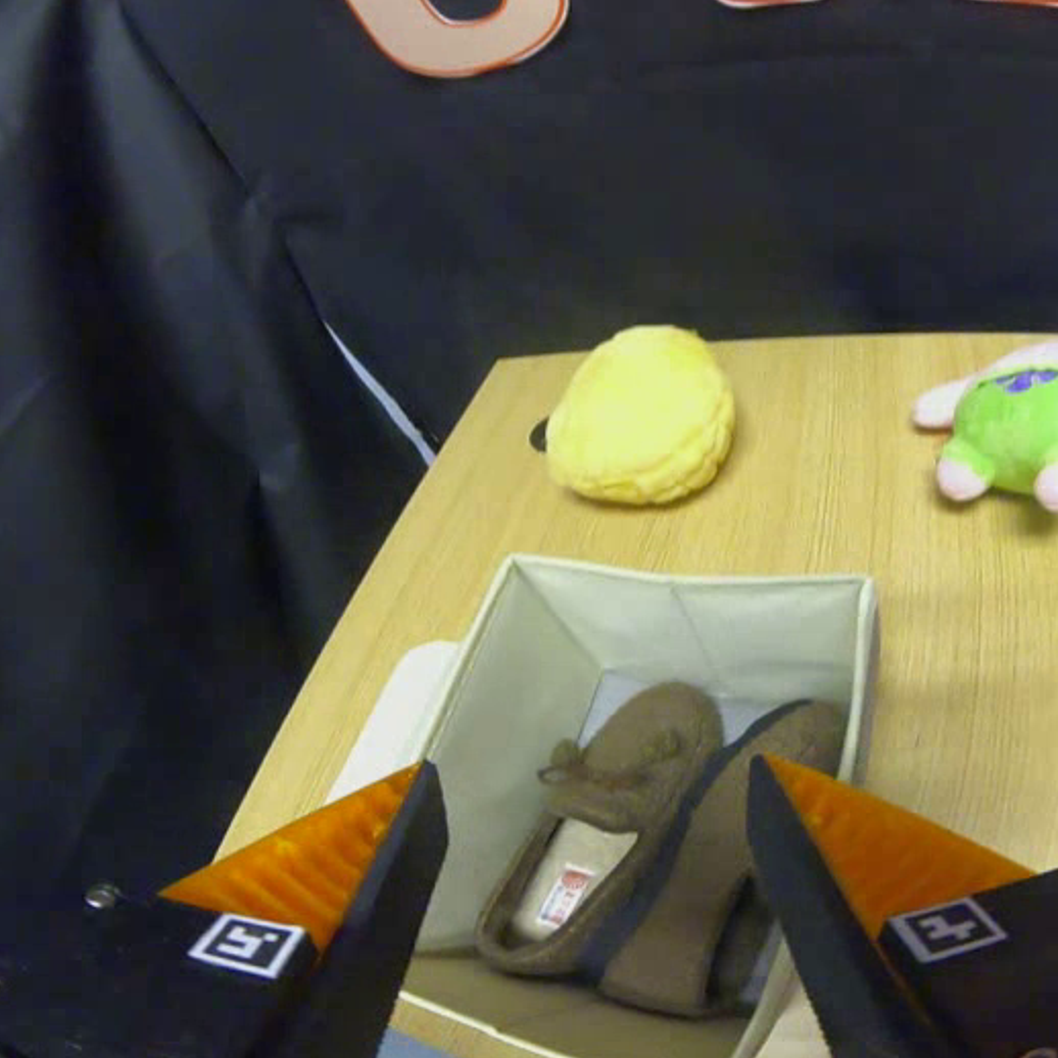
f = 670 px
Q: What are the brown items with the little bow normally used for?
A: They are shoes, worn on the feet to protect them and keep them comfortable.
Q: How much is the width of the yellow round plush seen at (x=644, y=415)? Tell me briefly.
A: Around 146 mm across.
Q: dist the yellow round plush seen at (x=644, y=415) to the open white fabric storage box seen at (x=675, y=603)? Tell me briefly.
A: Looks like 215 mm.
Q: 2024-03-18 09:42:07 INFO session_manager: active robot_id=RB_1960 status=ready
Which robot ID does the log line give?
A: RB_1960
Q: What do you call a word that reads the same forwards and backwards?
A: A palindrome
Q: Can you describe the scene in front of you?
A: I'm looking at a light wooden table with an open, pale fabric box holding a pair of brown shoes. Behind the box are a yellow plush object and a green and pink soft toy, with dark fabric hanging in the background. My two gripper fingers, with orange inner parts, reach in from the bottom.
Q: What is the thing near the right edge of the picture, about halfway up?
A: It is a soft toy with a bright green body and pale pink limbs, partly cut off by the edge of the picture.
